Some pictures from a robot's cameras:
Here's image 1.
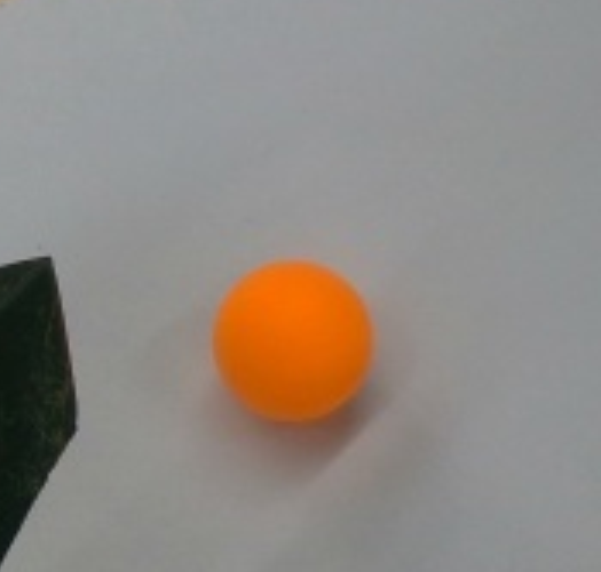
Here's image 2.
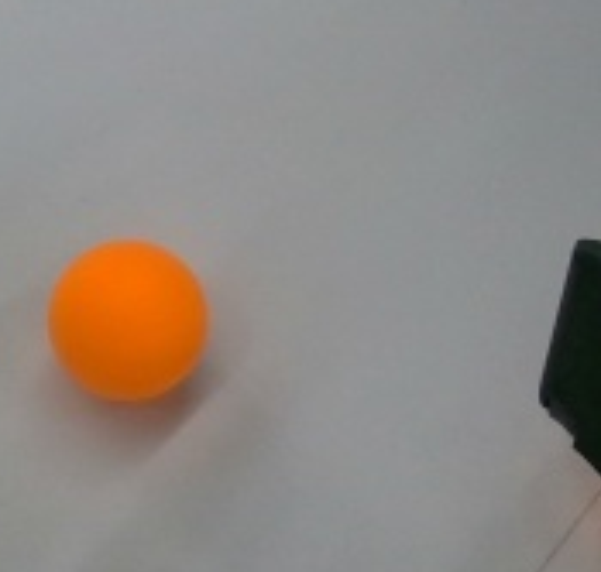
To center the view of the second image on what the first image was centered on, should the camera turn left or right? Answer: left
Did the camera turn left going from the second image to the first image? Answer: yes
